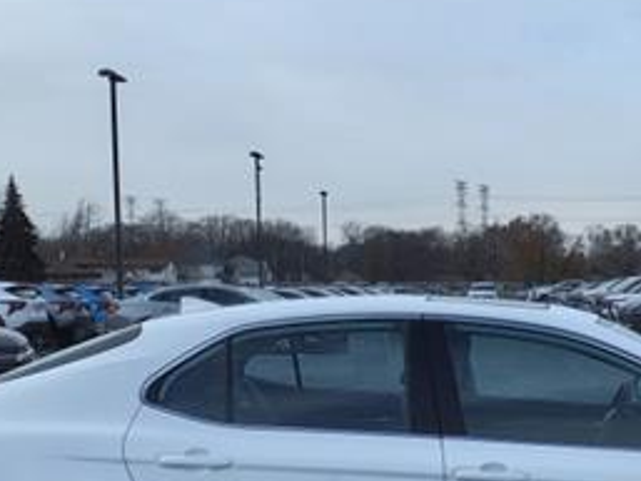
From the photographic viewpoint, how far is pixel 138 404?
14.2 feet

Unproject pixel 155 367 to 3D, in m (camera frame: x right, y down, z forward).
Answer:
(-0.59, 0.47, 4.38)

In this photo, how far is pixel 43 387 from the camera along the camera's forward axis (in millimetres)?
4466

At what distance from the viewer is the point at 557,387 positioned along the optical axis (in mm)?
4090

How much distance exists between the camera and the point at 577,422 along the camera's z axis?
4026mm

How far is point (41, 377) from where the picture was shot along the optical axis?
4532 mm

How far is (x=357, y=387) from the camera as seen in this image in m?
4.22

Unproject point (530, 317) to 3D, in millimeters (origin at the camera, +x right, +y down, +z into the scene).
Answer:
(768, 282, 4253)

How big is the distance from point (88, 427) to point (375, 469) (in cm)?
106

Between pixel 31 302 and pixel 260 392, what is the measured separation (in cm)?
2353

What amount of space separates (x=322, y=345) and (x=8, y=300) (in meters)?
22.8

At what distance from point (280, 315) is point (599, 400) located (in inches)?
48.3

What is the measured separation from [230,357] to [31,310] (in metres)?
23.1

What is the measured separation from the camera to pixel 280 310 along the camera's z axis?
4.48 meters

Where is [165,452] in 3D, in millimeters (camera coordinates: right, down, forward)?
(-538, 747, 4173)

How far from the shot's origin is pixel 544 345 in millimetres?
4131

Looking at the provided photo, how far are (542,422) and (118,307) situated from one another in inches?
920

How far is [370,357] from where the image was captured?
4.25 m
